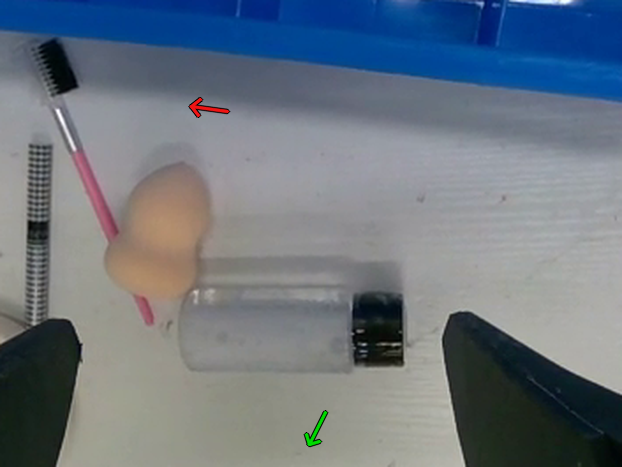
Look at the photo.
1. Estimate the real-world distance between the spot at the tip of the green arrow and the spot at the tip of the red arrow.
15.9 cm
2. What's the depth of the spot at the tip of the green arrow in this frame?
31.6 cm
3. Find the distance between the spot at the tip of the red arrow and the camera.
29.4 cm
